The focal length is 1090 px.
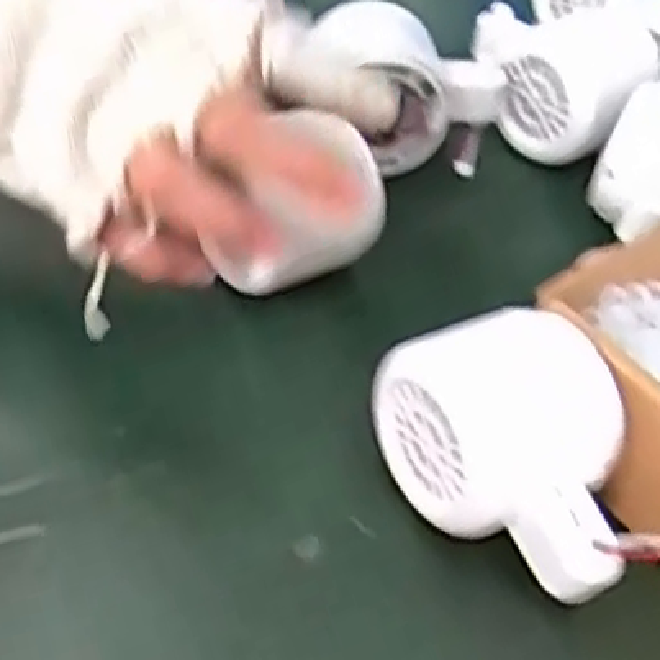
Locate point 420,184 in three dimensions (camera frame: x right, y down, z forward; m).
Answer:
(0.038, -0.062, 0.472)

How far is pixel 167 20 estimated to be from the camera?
0.33 metres

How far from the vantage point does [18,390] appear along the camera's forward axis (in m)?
0.38

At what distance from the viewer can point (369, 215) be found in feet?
1.24

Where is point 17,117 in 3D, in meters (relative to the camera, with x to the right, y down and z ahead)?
(-0.103, -0.070, 0.353)

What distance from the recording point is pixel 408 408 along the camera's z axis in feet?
1.08

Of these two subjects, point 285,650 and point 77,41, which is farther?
point 77,41

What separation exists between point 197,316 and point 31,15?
12.1cm

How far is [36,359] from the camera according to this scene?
1.260 ft

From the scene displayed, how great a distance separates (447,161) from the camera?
0.48 meters

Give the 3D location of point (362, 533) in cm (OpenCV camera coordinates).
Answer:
(1.0, 6.1, 32.9)

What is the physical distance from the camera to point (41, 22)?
346 millimetres

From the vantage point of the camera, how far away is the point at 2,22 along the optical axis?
34.9cm

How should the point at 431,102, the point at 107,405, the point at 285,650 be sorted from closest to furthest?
the point at 285,650
the point at 107,405
the point at 431,102

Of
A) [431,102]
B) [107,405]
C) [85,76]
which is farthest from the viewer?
[431,102]

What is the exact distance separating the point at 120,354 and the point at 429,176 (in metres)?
0.16

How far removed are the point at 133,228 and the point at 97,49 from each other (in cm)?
5.7

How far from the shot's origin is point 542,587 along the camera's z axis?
0.32 meters

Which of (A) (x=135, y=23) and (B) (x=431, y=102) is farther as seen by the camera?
(B) (x=431, y=102)

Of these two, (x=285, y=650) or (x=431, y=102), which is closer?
(x=285, y=650)

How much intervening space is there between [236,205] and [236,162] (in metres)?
0.01

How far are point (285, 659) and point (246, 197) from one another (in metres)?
0.14

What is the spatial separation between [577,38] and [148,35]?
222 mm
